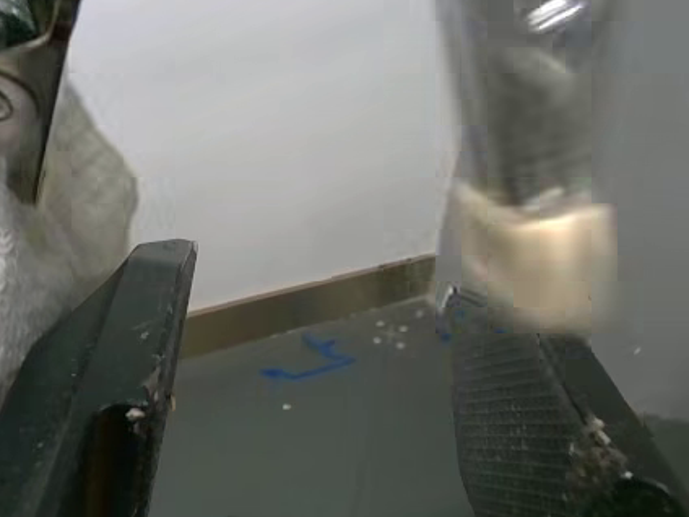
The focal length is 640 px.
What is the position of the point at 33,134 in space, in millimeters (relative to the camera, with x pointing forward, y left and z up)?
(67, 34, 14)

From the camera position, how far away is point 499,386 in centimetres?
8.5

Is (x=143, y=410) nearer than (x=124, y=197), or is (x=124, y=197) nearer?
(x=143, y=410)

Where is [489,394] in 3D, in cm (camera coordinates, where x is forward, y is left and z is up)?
(8.7, -1.9, -1.8)

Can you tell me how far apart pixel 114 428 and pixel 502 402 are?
0.158ft

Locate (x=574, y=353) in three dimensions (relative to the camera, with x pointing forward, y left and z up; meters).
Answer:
(0.079, -0.027, -0.011)

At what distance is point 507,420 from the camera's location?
81 millimetres

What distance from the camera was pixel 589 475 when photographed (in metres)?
0.066

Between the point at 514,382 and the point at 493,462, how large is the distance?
0.034 ft

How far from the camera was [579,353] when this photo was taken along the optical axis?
8.0 cm

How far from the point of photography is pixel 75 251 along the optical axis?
8.2 cm

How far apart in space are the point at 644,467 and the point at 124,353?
0.175 feet

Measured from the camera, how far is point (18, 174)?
0.230ft

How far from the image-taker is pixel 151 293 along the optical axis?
7.6cm

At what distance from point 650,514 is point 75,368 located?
5.8 cm

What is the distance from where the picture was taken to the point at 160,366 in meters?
0.066

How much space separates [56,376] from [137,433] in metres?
0.010

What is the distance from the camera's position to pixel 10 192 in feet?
0.231
